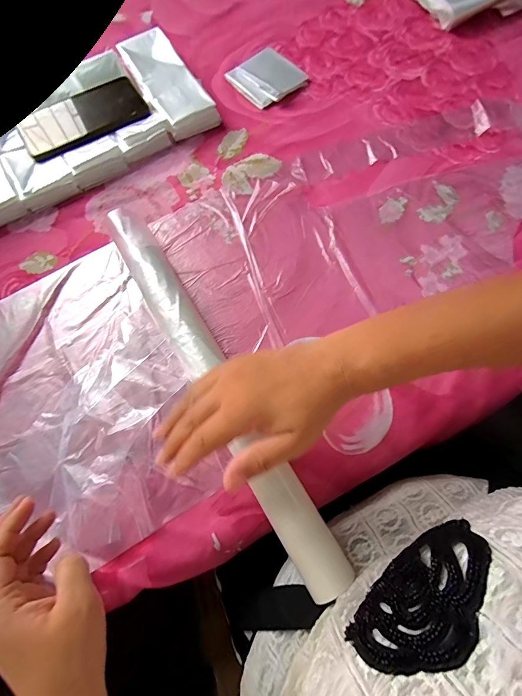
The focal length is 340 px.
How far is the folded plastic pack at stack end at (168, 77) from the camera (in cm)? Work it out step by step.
Endpoints: (133, 37), (203, 132)
Actual size ≈ 15.9 cm
Apparent size = √((203 - 133)² + (132 - 37)²) = 118 px
Depth = focal length × actual size / apparent size = 340 × 15.9 / 118 = 45.8 cm
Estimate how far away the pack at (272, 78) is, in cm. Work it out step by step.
Endpoints: (241, 95), (293, 62)
Actual size ≈ 8.4 cm
Apparent size = √((293 - 241)² + (95 - 62)²) = 62 px
Depth = focal length × actual size / apparent size = 340 × 8.4 / 62 = 46.1 cm
